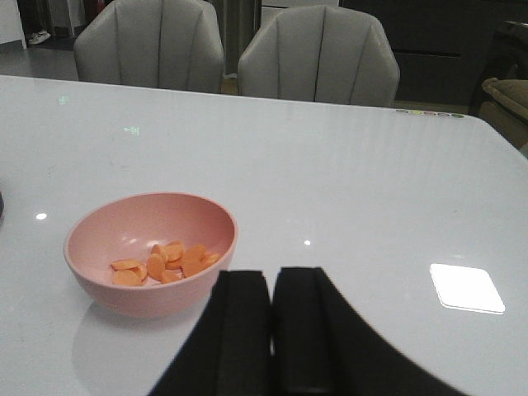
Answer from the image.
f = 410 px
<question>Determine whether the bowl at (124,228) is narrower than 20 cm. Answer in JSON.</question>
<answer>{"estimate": true}</answer>
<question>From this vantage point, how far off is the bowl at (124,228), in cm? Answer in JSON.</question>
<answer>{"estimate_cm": 37.6}</answer>
